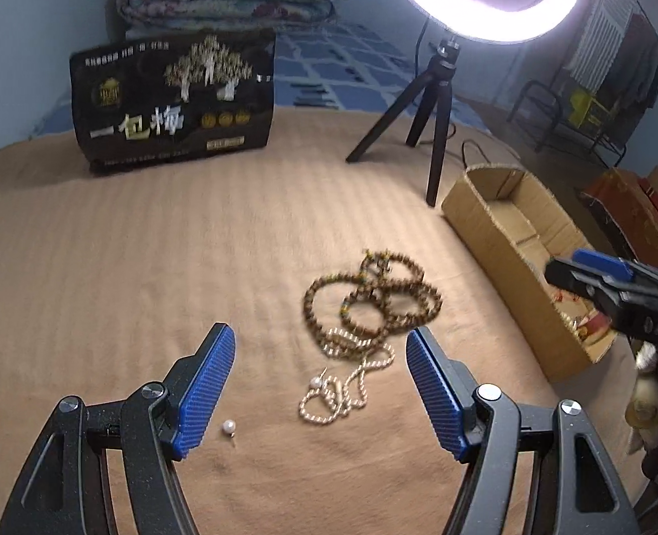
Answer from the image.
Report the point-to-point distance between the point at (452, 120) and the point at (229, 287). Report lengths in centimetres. 59 cm
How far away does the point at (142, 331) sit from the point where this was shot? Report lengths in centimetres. 21 cm
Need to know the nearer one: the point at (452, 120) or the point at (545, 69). the point at (452, 120)
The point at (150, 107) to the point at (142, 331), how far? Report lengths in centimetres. 23 cm
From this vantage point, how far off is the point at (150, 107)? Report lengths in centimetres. 25 cm
